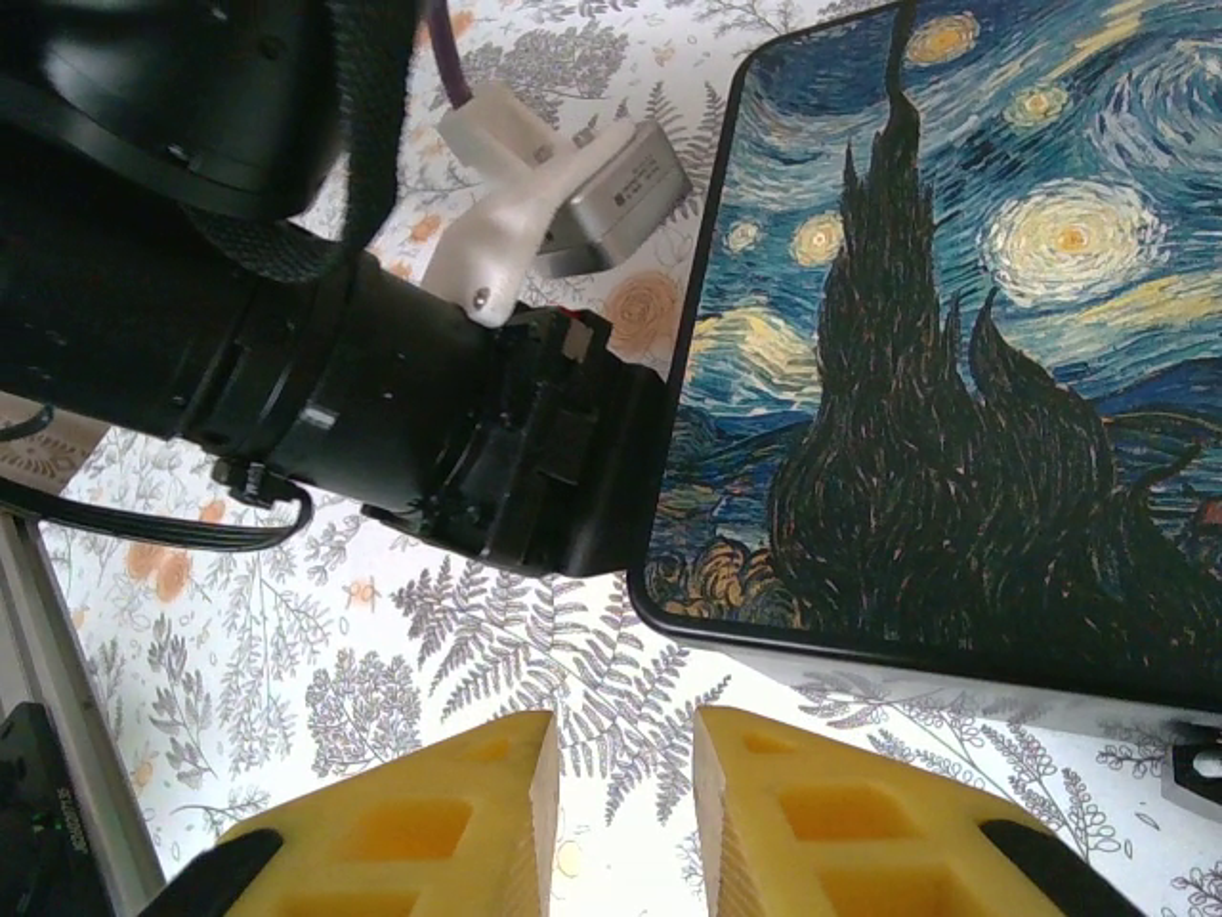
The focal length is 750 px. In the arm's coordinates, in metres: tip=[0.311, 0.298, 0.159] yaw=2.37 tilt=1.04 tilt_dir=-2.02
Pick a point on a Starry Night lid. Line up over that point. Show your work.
Starry Night lid: pixel (957, 344)
Spot straight below the gripper: (774, 785)
Gap right in the picture ≈ 0.050 m
Gap up in the picture ≈ 0.081 m
Picture right, in the arm's axes = (cos(yaw), sin(yaw)) = (cos(2.37), sin(2.37)) = (-0.717, 0.697)
Picture up, in the arm's axes = (-sin(yaw), cos(yaw)) = (-0.697, -0.717)
Move = gap right × picture right + gap up × picture up = 0.050 × (-0.717, 0.697) + 0.081 × (-0.697, -0.717) = (-0.092, -0.023) m
Target = tip + move = (0.311, 0.298) + (-0.092, -0.023) = (0.219, 0.275) m
Distance to move = √((-0.092)² + (-0.023)²) = 0.095 m
Lined up already (within 0.02 m)? 0.095 ≥ 0.02, so no
